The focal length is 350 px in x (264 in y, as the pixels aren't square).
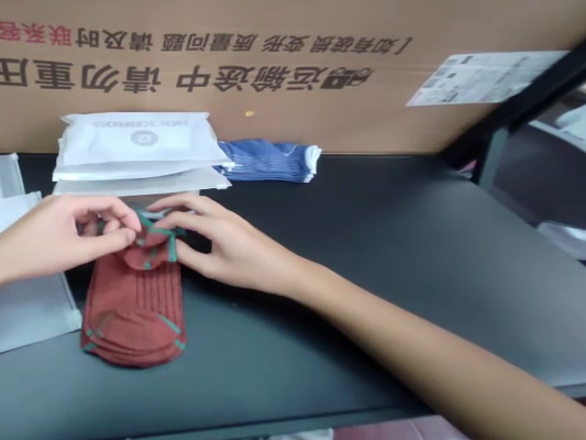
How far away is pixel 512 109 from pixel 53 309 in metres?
0.71

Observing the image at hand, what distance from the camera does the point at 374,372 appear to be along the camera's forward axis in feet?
1.26

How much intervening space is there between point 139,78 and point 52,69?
96 millimetres

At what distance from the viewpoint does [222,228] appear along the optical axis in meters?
0.33

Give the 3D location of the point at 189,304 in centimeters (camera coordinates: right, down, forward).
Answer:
(-9.5, 10.9, 34.8)

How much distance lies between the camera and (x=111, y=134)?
1.080 ft

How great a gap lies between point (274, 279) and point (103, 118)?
28.2 centimetres

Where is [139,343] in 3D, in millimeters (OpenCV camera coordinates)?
(-111, 126, 268)

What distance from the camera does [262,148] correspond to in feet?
1.73

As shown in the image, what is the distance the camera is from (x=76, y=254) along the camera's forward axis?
234mm

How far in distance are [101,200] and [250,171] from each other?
0.26 meters

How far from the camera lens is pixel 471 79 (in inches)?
22.44

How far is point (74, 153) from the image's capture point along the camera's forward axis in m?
0.31

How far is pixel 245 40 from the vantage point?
1.133 ft

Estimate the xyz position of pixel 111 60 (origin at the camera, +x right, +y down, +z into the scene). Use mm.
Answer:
(-168, -213, 289)

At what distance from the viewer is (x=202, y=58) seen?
0.34m

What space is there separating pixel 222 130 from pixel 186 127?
117 millimetres
